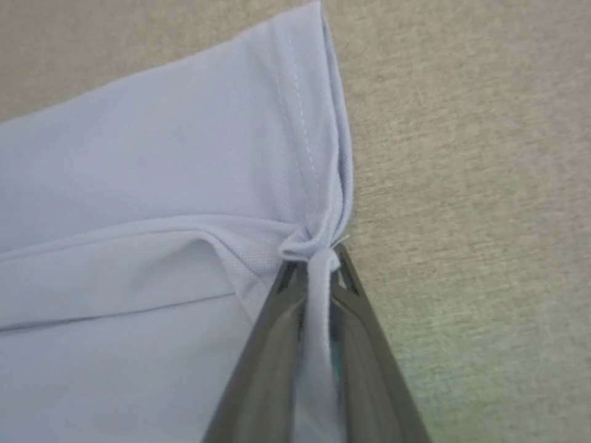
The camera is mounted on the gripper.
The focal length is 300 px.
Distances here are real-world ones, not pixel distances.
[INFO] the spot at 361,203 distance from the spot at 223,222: 0.050m
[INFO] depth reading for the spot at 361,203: 0.107m
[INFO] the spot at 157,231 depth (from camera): 0.113m
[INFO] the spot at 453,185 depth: 0.102m
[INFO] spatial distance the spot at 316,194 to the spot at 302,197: 0.006m
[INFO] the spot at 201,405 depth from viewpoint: 0.110m
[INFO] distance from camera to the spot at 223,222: 0.113m
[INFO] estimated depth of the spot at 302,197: 0.108m
